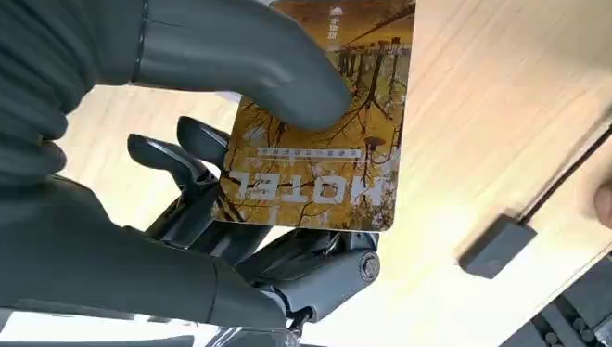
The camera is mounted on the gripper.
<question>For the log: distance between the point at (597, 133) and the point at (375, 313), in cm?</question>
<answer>about 27.0 centimeters</answer>
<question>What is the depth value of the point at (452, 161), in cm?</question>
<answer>about 30.9 centimeters</answer>
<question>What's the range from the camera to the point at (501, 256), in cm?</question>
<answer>about 38.2 centimeters</answer>
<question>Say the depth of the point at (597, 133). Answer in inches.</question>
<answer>about 13.3 inches</answer>
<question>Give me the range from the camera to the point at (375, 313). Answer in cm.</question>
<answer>about 40.2 centimeters</answer>
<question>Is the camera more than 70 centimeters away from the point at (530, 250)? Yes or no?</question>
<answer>no</answer>
